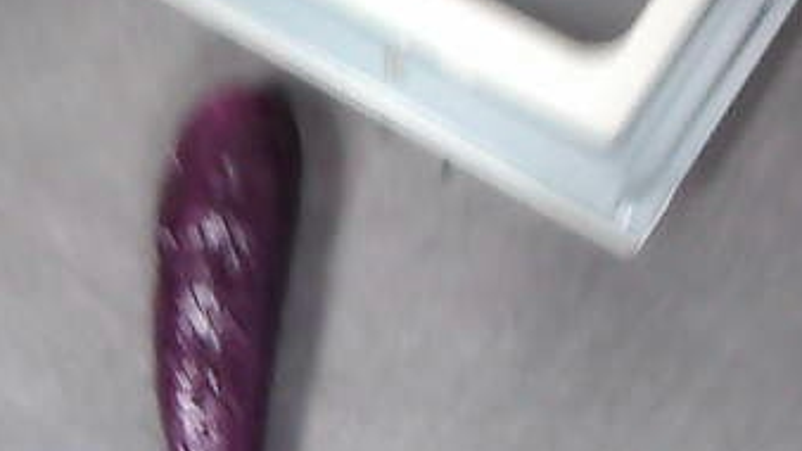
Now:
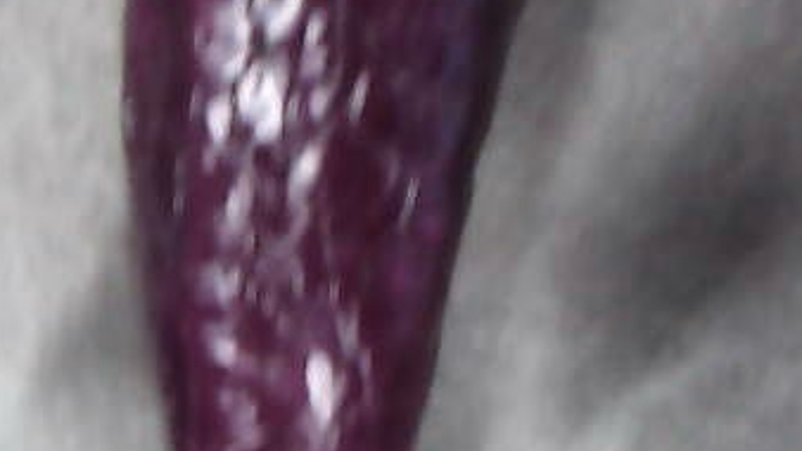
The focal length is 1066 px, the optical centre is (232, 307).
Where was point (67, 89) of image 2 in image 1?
[127, 328]
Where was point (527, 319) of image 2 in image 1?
[311, 409]
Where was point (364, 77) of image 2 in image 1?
[226, 309]
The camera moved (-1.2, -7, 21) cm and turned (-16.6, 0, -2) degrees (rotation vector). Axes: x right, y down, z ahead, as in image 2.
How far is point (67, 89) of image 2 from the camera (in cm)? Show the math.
In image 1: (127, 328)
Lens distortion: small
Without the rotation = (127, 328) rotated by (16.6, 0, 2) degrees = (128, 8)
Shift in y = 8 - 89 = -81 px
Pixels from centre = 8 - 307 = -299 px
Depth = (focal length · move down - pixels from centre · move ahead) / shift = (1066 · (-7) - (-299) · 21) / (-81) = (-7462 - (-6279)) / (-81) = -1183 / (-81) = 14.6 cm
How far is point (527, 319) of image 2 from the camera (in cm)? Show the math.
In image 1: (311, 409)
Lens distortion: small
Without the rotation = (311, 409) rotated by (16.6, 0, 2) degrees = (314, 100)
Shift in y = 100 - 319 = -219 px
Pixels from centre = 100 - 307 = -207 px
Depth = (focal length · move down - pixels from centre · move ahead) / shift = (1066 · (-7) - (-207) · 21) / (-219) = (-7462 - (-4347)) / (-219) = -3115 / (-219) = 14.2 cm
